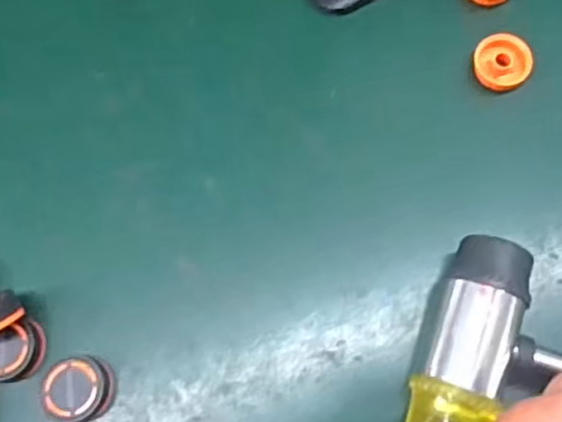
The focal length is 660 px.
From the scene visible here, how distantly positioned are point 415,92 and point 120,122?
0.136m

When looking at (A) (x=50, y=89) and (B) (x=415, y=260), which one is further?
(A) (x=50, y=89)

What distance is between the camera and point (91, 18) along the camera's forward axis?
0.322 metres

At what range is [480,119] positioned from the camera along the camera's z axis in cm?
29.9

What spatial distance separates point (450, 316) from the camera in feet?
0.816

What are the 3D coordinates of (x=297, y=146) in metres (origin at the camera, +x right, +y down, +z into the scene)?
(0.008, -0.030, 0.301)

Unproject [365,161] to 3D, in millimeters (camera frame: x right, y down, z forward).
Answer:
(39, -22, 298)

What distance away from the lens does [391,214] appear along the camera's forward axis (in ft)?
0.949

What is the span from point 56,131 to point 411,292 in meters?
0.175

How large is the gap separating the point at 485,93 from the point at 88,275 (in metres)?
0.195

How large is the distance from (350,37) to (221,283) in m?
0.130

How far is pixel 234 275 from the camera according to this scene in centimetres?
28.5

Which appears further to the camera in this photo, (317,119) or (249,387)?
(317,119)

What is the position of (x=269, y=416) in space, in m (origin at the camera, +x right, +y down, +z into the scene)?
(-0.004, 0.083, 0.272)

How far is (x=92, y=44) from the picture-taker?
0.319 meters

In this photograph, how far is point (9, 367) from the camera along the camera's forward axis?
27.3 centimetres

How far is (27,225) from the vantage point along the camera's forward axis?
299mm

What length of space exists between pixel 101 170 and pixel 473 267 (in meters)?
0.167

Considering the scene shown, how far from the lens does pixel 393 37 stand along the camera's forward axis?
1.017 ft

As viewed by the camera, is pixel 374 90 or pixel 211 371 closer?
pixel 211 371
